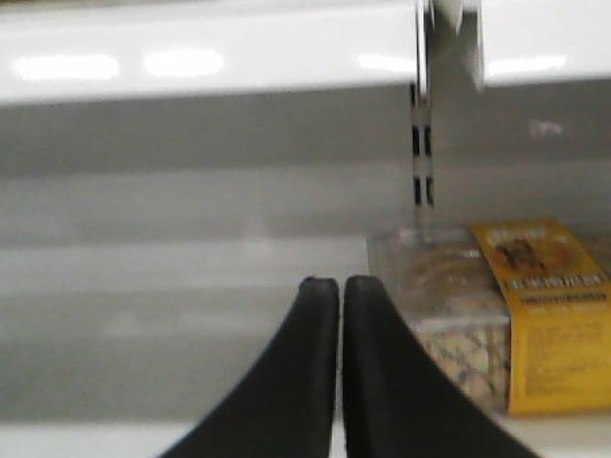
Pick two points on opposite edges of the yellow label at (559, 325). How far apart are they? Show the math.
Physical size ~ 14.9 cm
Edges: (538, 221), (577, 409)
Apparent size = sqrt((577 - 538)**2 + (409 - 221)**2) = 192 px
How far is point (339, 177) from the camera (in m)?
0.65
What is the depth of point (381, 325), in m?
0.10
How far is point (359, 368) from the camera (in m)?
0.09
